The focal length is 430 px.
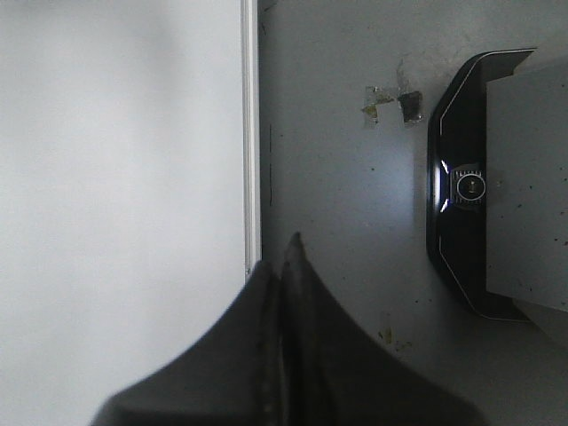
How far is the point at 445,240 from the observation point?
0.91 m

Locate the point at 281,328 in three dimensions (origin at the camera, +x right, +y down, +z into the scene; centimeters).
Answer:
(-0.1, 3.3, 10.5)

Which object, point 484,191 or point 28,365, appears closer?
point 28,365

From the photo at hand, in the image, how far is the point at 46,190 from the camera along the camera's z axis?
10.99 inches

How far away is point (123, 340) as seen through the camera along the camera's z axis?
0.32 metres

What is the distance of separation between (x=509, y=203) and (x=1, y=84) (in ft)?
2.33

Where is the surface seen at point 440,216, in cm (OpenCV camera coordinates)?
(32.7, 5.0, 91.5)

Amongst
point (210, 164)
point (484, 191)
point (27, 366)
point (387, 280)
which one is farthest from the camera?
point (387, 280)

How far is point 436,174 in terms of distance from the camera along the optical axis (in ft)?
3.00

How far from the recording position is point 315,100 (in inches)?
40.92

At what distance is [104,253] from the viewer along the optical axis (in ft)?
1.00

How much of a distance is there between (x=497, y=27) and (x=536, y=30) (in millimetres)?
78

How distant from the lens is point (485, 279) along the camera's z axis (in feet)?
2.75

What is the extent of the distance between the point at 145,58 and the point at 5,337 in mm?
205

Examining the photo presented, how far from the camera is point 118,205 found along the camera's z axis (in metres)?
0.31

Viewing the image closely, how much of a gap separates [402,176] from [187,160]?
737 mm

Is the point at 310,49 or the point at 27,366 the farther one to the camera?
the point at 310,49

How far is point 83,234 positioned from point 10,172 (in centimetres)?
5.9

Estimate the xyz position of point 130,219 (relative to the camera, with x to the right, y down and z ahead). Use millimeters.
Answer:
(-112, 19, 316)

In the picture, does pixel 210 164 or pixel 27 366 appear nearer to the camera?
pixel 27 366

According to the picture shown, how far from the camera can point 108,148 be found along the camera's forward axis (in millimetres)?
304

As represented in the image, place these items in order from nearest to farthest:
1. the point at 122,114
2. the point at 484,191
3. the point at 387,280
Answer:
the point at 122,114
the point at 484,191
the point at 387,280

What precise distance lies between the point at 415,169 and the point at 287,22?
46.6 centimetres
